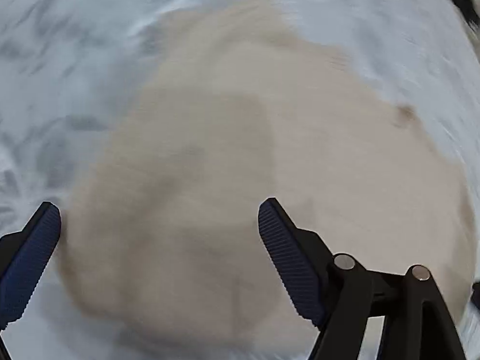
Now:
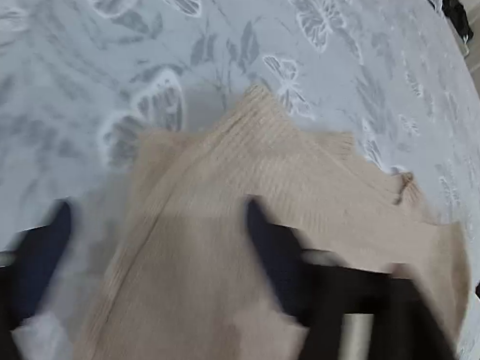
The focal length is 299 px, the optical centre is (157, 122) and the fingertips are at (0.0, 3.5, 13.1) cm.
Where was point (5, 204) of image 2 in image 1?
[44, 83]
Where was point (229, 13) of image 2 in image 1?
out of view
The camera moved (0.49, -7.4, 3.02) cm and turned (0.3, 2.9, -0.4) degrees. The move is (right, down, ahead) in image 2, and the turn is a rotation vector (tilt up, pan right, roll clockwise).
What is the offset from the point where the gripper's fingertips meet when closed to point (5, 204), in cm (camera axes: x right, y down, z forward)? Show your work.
Match in image 1: (44, 83)
Lens distortion: too large to triangulate
Depth by eye: about 15.4 cm
Right of the camera: about -8.9 cm
Down from the camera: about 4.8 cm
Offset = (right, down, depth) - fingertips = (-8.9, 4.8, 15.4) - (0.0, 3.5, 13.1) = (-8.9, 1.3, 2.3) cm
Would the fingertips close on that exact spot? no
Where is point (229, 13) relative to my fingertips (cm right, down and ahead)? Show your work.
Match in image 1: out of view, so can't triangulate
Depth by eye: about 27.6 cm
Right of the camera: about 7.1 cm
Down from the camera: about -10.8 cm
Offset = (right, down, depth) - fingertips = (7.1, -10.8, 27.6) - (0.0, 3.5, 13.1) = (7.1, -14.3, 14.5) cm
Would the fingertips close on that exact spot? no
